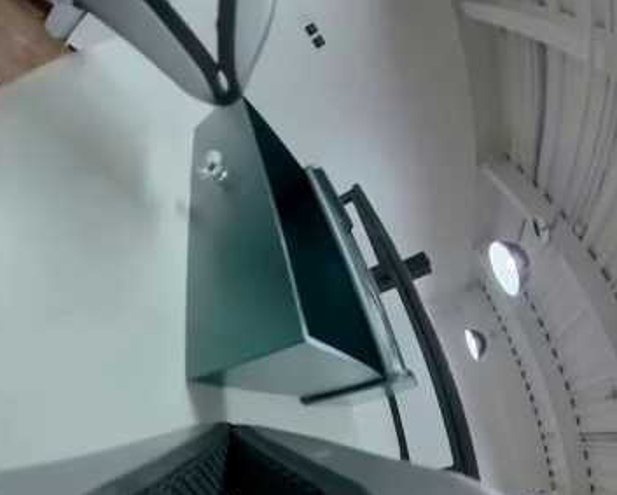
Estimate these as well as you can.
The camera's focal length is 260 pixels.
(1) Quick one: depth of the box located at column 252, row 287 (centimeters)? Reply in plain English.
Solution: I'd say 10.2 cm.
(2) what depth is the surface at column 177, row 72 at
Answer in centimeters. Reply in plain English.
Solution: 10.6 cm, roughly.
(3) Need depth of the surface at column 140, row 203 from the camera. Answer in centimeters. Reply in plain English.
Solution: Somewhere near 12.0 cm.
